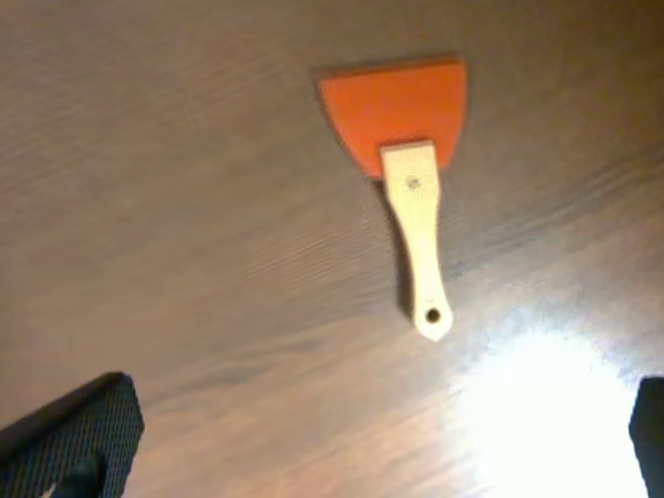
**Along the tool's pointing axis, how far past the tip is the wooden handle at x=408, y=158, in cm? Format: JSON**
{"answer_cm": 24.6}

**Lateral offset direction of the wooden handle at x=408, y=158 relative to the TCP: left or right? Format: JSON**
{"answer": "right"}

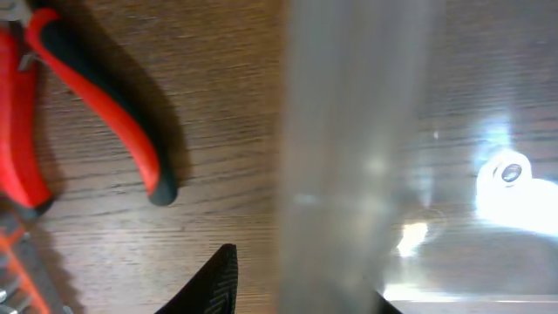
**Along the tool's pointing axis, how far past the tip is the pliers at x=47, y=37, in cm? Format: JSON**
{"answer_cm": 3.6}

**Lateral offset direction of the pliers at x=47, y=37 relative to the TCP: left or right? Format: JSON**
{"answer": "left"}

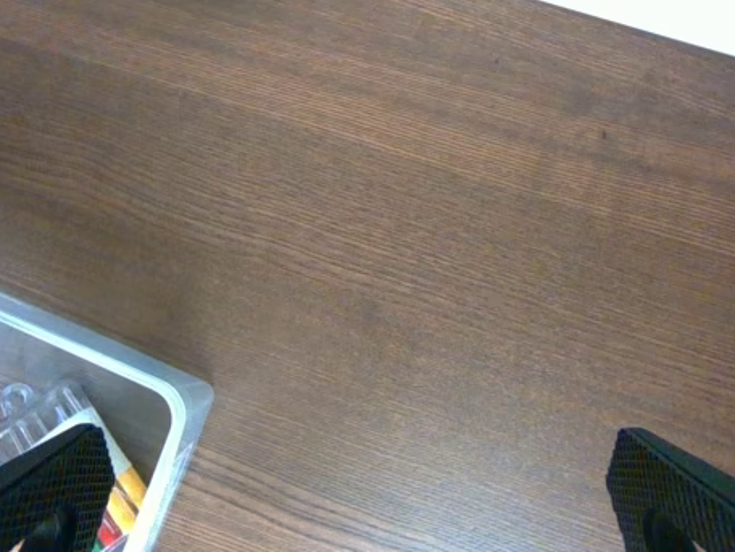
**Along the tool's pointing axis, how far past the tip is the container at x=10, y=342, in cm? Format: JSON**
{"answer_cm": 24.1}

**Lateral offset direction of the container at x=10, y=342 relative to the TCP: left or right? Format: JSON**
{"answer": "left"}

